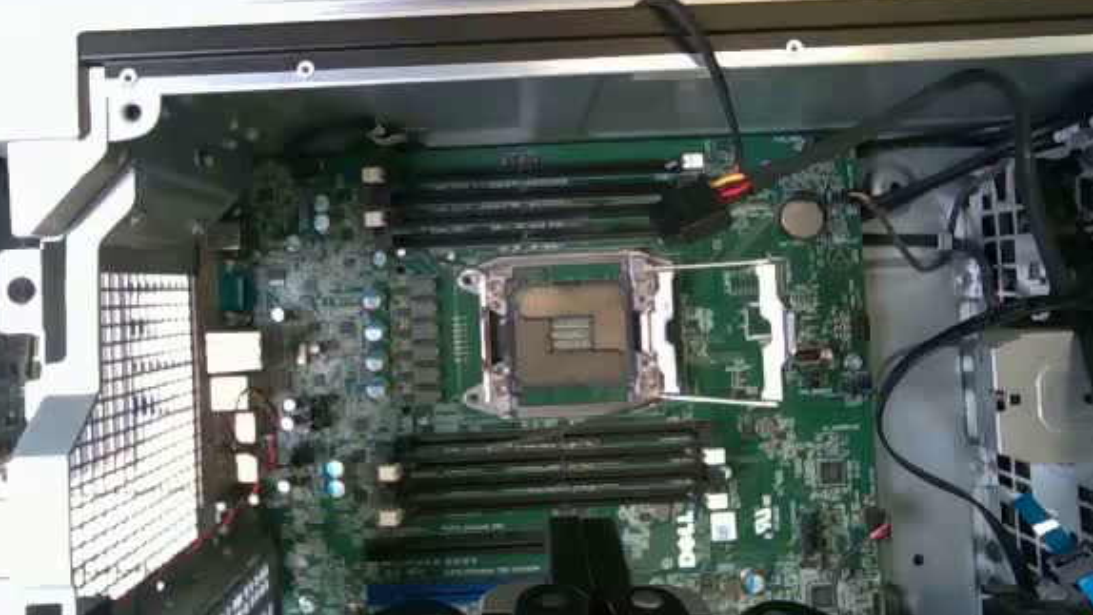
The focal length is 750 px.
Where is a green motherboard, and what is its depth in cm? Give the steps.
Pixel: (499, 358)
Endpoints: (271, 399), (866, 374)
Apparent span = √((866 − 271)² + (399 − 374)²) = 596 px
Physical span ≈ 28.5 cm
Depth = focal length × physical span ÷ apparent span = 750 × 28.5 ÷ 596 = 35.9 cm
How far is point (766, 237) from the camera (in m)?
0.360
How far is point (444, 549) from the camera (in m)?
0.352
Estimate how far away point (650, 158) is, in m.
0.359
